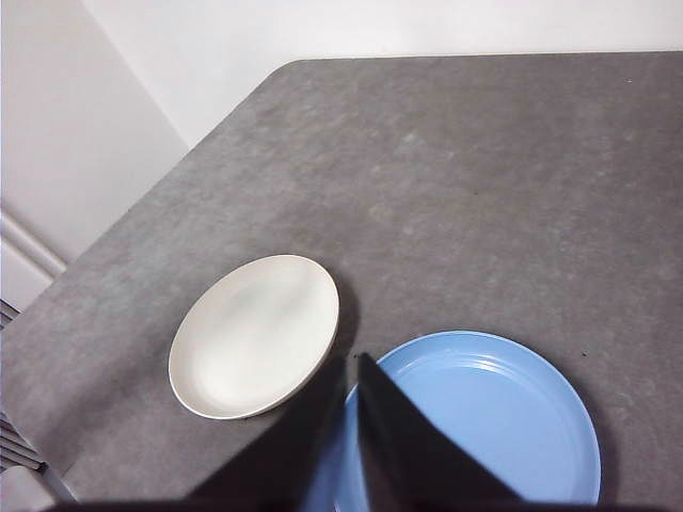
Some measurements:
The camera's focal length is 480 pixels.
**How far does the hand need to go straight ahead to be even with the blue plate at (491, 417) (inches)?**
8.3in

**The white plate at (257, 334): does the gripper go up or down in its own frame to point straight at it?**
down

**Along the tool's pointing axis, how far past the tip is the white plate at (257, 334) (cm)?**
36.3cm

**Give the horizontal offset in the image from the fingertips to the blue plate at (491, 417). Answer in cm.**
right by 11.3cm

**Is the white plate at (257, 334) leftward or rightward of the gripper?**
left

